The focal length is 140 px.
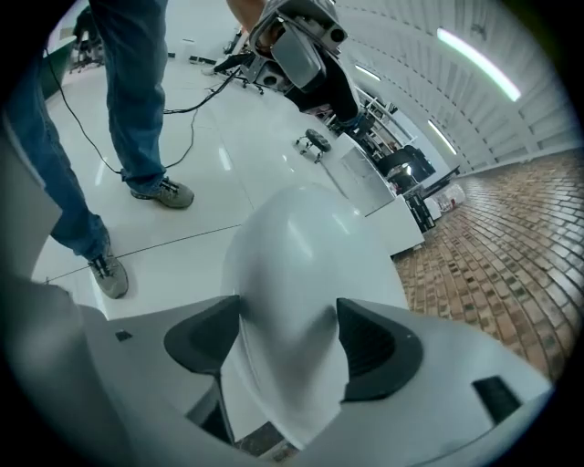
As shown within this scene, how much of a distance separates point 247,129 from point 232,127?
0.511ft

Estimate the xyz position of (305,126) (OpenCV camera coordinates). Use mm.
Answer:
(346, -1959, 2211)

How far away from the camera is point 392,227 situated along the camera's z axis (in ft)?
3.90

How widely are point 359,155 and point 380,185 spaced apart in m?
0.39

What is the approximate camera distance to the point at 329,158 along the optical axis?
1464 millimetres

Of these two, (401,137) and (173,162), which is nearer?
(173,162)

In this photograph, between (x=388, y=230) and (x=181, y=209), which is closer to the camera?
(x=181, y=209)

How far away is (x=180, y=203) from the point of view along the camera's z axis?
452 millimetres

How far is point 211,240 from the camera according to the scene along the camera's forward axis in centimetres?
50.6

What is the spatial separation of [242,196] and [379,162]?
92.66 inches

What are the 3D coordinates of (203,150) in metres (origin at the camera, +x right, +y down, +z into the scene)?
(-0.506, -0.480, 0.685)

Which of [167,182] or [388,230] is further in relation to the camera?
[388,230]

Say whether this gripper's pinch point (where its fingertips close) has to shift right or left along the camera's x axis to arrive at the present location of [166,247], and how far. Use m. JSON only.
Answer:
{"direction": "left", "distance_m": 0.425}

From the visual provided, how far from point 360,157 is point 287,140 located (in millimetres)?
823

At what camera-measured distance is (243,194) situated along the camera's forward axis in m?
0.70

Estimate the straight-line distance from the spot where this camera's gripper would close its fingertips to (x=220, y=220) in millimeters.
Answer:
552

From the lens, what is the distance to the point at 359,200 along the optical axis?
1.37 metres

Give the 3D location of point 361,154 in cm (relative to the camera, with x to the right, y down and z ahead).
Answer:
(77.3, -78.2, 120.9)

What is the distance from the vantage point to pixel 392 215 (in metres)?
1.17

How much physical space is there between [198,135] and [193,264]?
0.85 m

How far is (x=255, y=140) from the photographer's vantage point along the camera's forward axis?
41.39 inches

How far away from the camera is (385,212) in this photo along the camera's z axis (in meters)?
1.21

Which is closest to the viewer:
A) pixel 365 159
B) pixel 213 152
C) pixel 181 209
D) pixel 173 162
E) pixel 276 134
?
pixel 181 209

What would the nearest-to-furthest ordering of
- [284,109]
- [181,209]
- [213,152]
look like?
1. [181,209]
2. [213,152]
3. [284,109]

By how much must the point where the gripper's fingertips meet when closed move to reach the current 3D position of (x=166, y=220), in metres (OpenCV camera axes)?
(-0.464, -0.092, 0.328)

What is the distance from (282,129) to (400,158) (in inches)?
75.42

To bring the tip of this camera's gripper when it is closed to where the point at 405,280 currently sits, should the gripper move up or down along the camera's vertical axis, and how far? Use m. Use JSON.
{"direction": "down", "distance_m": 0.329}
